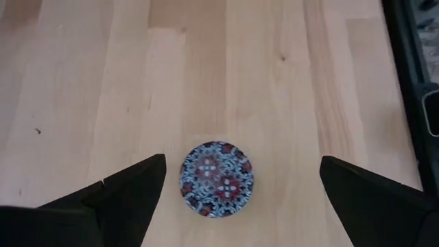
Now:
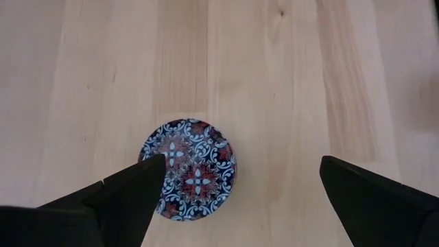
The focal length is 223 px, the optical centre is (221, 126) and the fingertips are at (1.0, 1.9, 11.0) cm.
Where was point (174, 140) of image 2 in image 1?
[208, 157]
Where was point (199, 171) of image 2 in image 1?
[228, 180]
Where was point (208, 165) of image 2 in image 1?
[234, 176]
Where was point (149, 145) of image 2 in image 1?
[188, 160]
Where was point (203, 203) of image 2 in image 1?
[231, 204]
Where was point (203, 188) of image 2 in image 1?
[231, 193]
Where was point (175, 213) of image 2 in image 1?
[210, 212]
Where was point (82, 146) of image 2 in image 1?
[123, 160]
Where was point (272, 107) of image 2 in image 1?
[277, 131]
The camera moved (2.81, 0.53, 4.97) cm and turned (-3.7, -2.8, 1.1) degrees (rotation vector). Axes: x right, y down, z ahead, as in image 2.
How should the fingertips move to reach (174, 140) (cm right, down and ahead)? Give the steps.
In image 1: (208, 157)
Lens distortion: small
Corrected for the turn = (208, 157) rotated by (3.7, 2.8, -1.1) degrees = (219, 143)
Shift in x = 219 - 174 = 45 px
Pixels from centre = 219 - 221 = -2 px
Depth = (focal length · move right - pixels from centre · move ahead) / shift = (223 · 2.81 - (-2) · 4.97) / 45 = (626.63 - (-9.94)) / 45 = 636.57 / 45 = 14.1 cm
Right of the camera = (x - centre x) · depth / focal length = (174 - 221) · 14.1 / 223 = -3.0 cm
Down from the camera = (y - centre y) · depth / focal length = (140 - 126) · 14.1 / 223 = 0.9 cm
Offset = (right, down, depth) - fingertips = (-3.0, 0.9, 14.1) - (1.0, 1.9, 11.0) = (-4.0, -1.0, 3.1) cm
Between the fingers? no
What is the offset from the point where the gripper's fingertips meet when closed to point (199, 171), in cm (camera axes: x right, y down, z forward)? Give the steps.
In image 1: (228, 180)
Lens distortion: small
Corrected for the turn = (228, 180) rotated by (3.7, 2.8, -1.1) degrees = (240, 165)
Shift in x = 240 - 199 = 41 px
Pixels from centre = 240 - 221 = 19 px
Depth = (focal length · move right - pixels from centre · move ahead) / shift = (223 · 2.81 - 19 · 4.97) / 41 = (626.63 - 94.43) / 41 = 532.2 / 41 = 13.0 cm
Right of the camera = (x - centre x) · depth / focal length = (199 - 221) · 13.0 / 223 = -1.3 cm
Down from the camera = (y - centre y) · depth / focal length = (171 - 126) · 13.0 / 223 = 2.6 cm
Offset = (right, down, depth) - fingertips = (-1.3, 2.6, 13.0) - (1.0, 1.9, 11.0) = (-2.3, 0.7, 2.0) cm
Between the fingers? no
